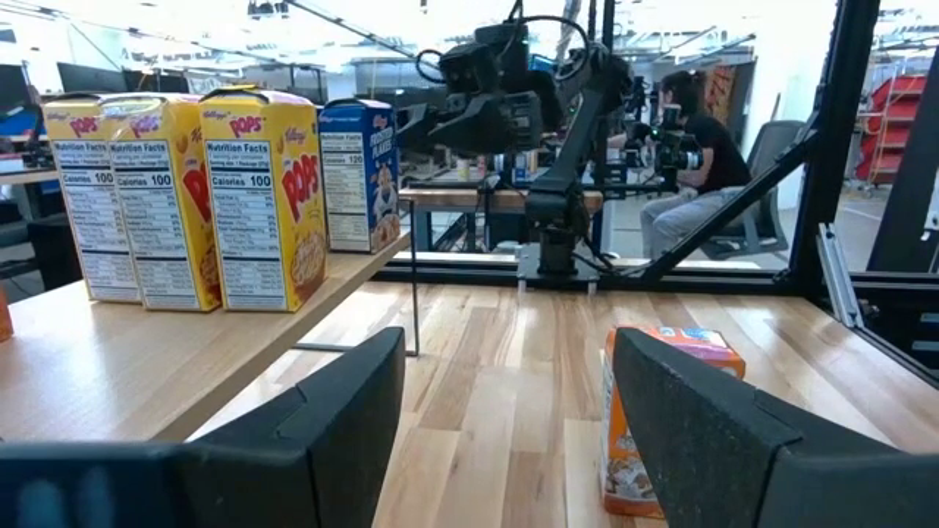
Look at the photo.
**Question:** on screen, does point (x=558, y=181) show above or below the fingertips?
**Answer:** Above.

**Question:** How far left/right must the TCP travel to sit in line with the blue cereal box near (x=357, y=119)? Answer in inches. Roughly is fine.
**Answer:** 4 inches left.

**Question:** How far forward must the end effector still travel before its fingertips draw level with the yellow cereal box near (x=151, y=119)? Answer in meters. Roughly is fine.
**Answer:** Roughly 0.17 meters.

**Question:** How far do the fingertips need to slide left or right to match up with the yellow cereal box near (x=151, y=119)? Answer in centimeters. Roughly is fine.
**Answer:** 18 centimeters left.

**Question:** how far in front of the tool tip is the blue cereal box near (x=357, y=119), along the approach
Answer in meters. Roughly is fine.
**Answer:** Roughly 0.29 meters.

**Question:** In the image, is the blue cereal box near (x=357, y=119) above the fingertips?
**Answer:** Yes.

